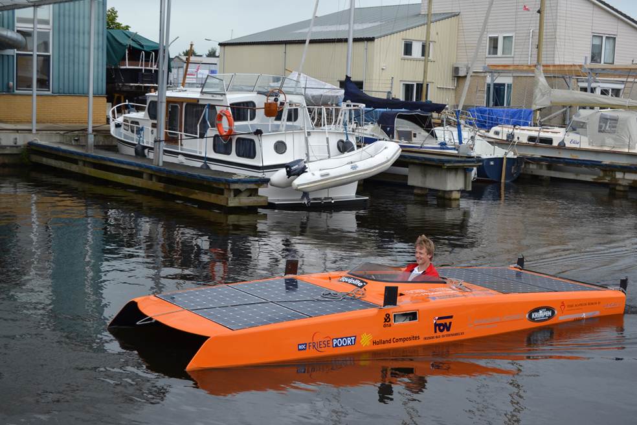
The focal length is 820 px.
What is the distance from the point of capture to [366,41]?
41.5m

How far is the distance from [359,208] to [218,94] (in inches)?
200

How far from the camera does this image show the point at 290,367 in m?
9.04

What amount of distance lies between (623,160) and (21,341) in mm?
24888

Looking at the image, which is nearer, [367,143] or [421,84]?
[367,143]

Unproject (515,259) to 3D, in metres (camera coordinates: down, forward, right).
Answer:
(0.90, 15.76, 3.78)

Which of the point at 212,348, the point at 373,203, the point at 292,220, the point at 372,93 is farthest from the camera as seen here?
the point at 372,93

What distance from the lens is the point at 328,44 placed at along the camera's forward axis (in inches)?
1731

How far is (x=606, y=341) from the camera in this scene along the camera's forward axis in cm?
1078

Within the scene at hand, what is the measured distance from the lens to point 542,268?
1498 centimetres

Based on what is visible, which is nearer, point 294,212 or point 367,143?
point 294,212

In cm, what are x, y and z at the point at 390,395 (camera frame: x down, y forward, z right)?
(191, 858, 75)

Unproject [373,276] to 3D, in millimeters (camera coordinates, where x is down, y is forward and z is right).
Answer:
(838, 10805, 728)

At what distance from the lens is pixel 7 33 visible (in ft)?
87.6

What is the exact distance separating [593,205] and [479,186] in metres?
5.44

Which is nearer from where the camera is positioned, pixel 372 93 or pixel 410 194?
pixel 410 194

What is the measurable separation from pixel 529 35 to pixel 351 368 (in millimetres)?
36679

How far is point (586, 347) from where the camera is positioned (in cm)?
1052

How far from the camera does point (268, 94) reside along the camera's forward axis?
2228 centimetres

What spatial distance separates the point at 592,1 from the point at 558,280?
34.8m

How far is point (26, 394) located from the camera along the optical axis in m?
7.92

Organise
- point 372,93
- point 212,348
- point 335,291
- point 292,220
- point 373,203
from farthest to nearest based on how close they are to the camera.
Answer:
point 372,93, point 373,203, point 292,220, point 335,291, point 212,348

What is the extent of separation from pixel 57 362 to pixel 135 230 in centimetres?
838
